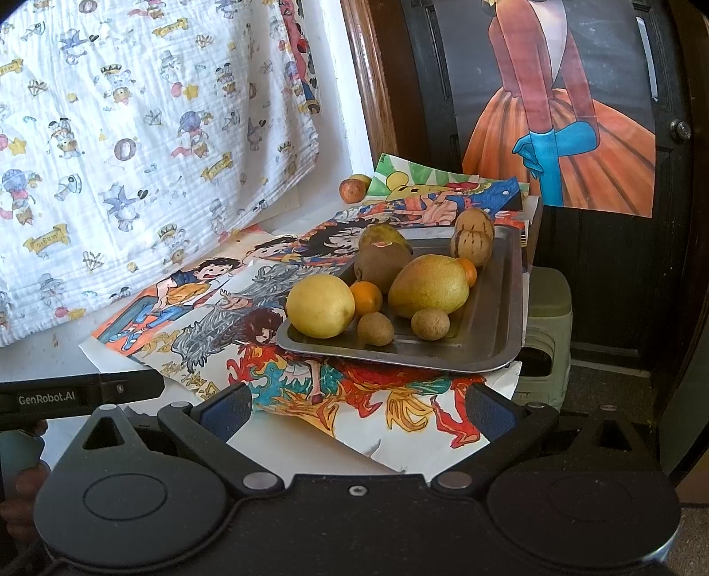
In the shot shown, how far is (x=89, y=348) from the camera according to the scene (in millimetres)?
344

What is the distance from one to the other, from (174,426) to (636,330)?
123.1 centimetres

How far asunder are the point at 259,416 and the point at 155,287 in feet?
1.223

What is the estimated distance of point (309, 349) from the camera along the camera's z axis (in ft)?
0.838

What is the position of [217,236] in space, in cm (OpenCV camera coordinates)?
(-24.4, -11.8, 53.2)

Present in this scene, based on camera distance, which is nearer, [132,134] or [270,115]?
[132,134]

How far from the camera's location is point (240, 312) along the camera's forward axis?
1.168 feet

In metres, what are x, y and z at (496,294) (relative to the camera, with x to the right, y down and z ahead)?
(0.132, -0.010, 0.297)

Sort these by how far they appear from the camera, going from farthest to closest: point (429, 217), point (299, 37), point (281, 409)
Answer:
point (299, 37) > point (429, 217) > point (281, 409)

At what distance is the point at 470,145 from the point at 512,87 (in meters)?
0.226

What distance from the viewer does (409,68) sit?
2.517 ft

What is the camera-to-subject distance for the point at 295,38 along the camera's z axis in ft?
1.911

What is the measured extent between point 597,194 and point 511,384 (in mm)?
855

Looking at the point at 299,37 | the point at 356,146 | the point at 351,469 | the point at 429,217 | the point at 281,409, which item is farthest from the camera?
the point at 356,146

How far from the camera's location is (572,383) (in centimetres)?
90.3

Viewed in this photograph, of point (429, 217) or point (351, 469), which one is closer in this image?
point (351, 469)

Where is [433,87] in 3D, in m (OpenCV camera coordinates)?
(0.223, -0.641, 0.807)

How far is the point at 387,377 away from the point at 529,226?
379 millimetres

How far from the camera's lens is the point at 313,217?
0.694 m

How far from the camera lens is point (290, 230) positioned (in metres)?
0.645

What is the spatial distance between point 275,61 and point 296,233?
38.8 centimetres

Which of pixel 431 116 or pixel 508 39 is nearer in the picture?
pixel 508 39

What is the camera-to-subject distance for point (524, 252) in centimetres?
36.8
